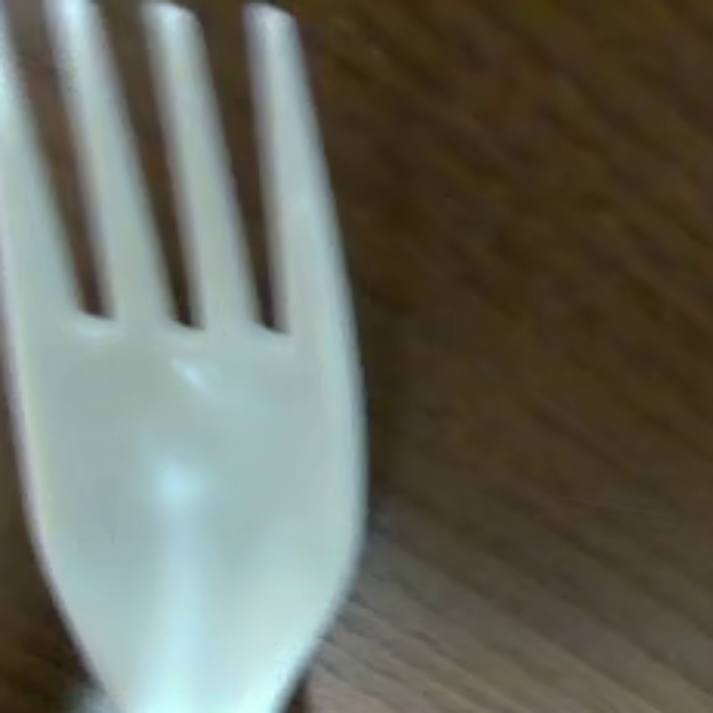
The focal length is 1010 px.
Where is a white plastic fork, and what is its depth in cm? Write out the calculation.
Location: (186, 430)
Opposite edges: (30, 508), (362, 456)
Apparent size = sqrt((362 - 30)**2 + (508 - 456)**2) = 336 px
Real size ~ 2.8 cm
Depth = focal length * real size / apparent size = 1010 * 2.8 / 336 = 8.4 cm
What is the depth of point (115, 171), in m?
0.071
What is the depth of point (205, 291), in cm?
7.5
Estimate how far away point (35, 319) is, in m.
0.076
